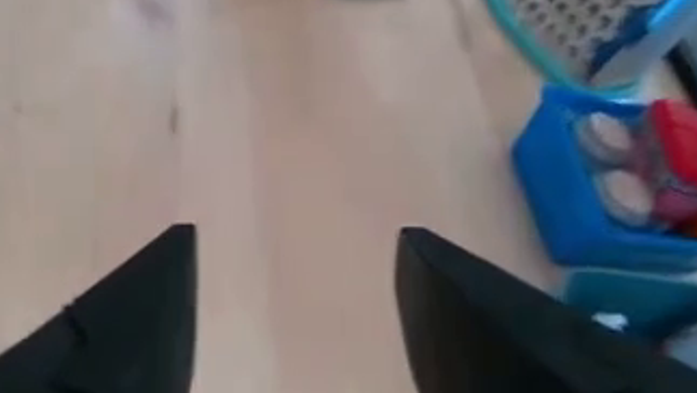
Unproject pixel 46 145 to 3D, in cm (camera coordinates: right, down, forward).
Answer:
(-16.0, -2.6, 35.1)

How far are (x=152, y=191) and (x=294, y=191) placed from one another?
0.282 feet

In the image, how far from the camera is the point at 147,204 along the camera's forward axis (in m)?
0.362

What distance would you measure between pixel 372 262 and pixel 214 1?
209mm

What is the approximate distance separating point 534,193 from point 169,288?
1.434 feet

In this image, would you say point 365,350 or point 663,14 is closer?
point 365,350

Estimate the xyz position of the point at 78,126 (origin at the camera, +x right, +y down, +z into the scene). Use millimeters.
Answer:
(-148, -38, 367)

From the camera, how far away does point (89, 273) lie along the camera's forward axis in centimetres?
32.8

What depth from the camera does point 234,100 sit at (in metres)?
0.429

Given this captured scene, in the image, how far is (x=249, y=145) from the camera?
16.35 inches

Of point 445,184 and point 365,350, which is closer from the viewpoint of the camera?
point 365,350

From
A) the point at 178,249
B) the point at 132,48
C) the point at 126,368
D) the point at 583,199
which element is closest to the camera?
the point at 126,368

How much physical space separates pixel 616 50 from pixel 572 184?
0.175 metres

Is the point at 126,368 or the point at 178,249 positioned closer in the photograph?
the point at 126,368

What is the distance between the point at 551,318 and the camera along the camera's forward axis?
3.14 inches

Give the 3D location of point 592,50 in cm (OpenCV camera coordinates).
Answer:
(18.9, -11.6, 57.9)

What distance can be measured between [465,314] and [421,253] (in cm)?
1.4

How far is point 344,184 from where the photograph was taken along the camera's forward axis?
434mm

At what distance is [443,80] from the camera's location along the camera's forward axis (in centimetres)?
53.3

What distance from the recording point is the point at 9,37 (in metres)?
0.376

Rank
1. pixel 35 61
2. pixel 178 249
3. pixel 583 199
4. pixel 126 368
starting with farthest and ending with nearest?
pixel 583 199 → pixel 35 61 → pixel 178 249 → pixel 126 368

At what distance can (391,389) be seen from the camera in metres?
0.374

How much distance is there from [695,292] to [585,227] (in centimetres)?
6.6
